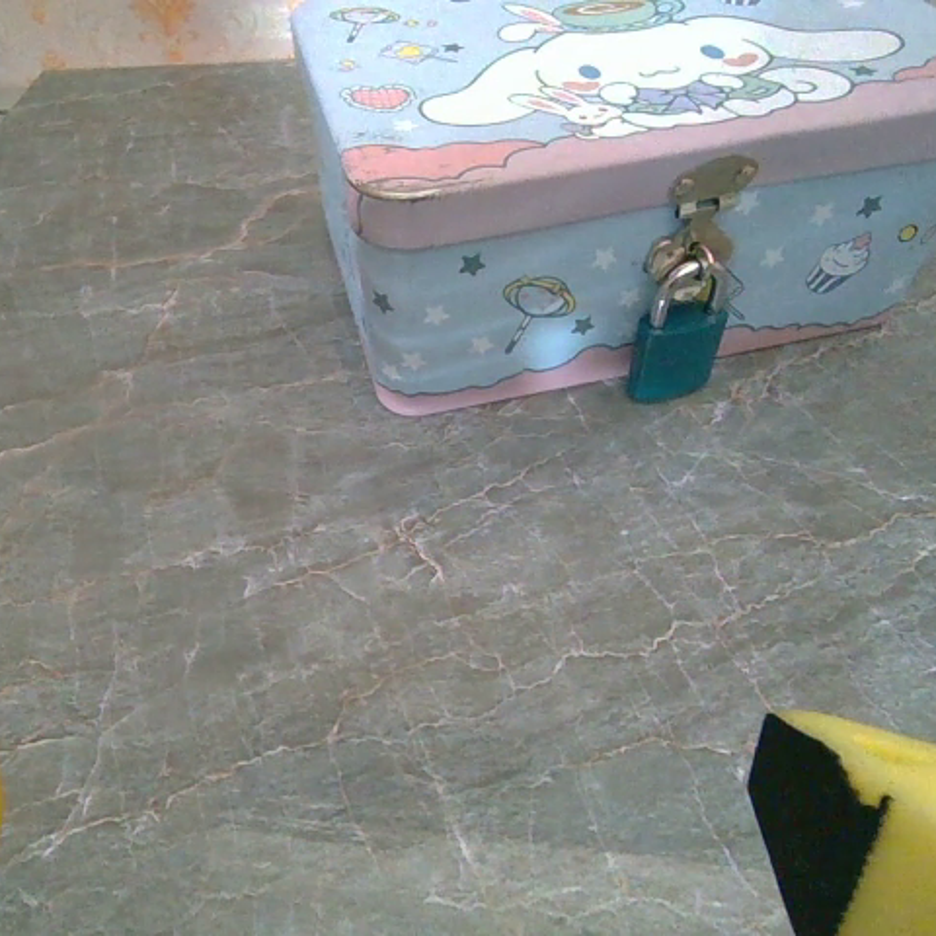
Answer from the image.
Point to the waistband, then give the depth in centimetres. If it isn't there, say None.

None

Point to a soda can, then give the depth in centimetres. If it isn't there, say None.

None

Locate the lid and estimate the distance from the camera (centimetres). If it isn't there, say None.

(x=529, y=147), 18.1 centimetres

Point to a tin. If it isn't there, say None.

(x=529, y=293)

